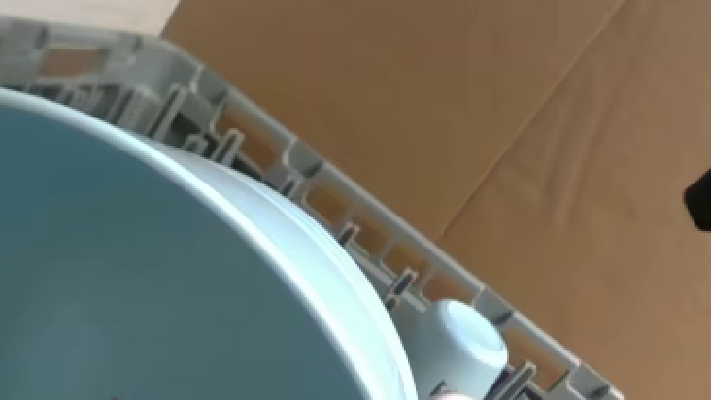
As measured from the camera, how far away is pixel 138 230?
0.394 feet

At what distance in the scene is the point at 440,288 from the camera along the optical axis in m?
0.50

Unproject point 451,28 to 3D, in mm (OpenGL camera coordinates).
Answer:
(104, 182, -667)

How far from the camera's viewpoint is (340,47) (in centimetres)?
70.4

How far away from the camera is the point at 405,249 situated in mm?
503

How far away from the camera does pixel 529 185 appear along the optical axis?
0.68 m

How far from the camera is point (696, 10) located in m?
0.59

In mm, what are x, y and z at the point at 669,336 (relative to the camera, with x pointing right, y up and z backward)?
(350, -153, -667)

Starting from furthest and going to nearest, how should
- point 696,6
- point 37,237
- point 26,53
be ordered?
point 696,6 → point 26,53 → point 37,237

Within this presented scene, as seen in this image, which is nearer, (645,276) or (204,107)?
(204,107)

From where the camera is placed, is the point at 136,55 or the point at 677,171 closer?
the point at 136,55

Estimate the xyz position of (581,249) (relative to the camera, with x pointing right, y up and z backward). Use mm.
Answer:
(251, -55, -674)

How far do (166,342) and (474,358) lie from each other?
0.26 meters

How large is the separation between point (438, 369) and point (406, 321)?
127 millimetres

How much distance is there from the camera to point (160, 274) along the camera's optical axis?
0.407 feet

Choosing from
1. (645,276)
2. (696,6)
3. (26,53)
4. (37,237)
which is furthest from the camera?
(645,276)

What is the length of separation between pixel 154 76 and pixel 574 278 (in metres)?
0.47

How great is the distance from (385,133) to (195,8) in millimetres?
260

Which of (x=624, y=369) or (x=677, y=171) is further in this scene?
(x=624, y=369)

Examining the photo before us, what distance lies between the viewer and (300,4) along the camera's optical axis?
70.7 cm

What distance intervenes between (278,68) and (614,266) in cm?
43.6

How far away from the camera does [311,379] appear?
0.379 feet

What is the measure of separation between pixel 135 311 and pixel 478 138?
588 millimetres
